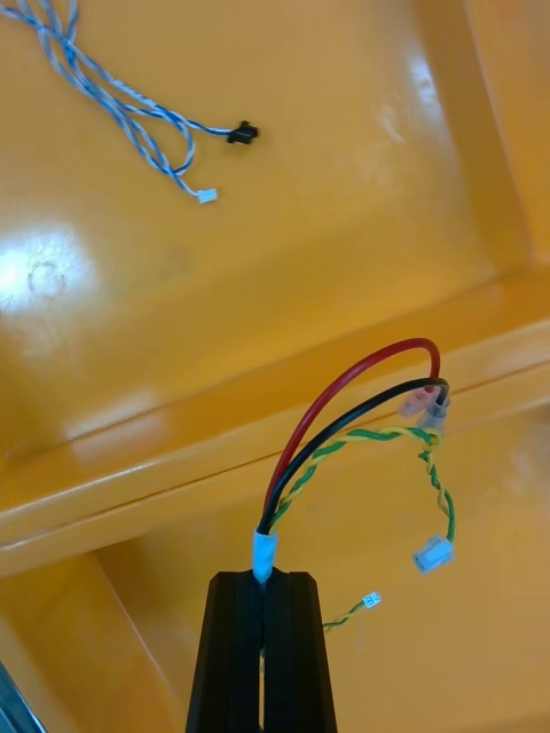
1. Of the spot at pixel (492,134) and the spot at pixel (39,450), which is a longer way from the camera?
the spot at pixel (39,450)
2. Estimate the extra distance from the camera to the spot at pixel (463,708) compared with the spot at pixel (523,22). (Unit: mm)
107 millimetres
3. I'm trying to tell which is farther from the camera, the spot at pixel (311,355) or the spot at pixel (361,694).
the spot at pixel (361,694)
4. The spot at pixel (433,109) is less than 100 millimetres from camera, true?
nope
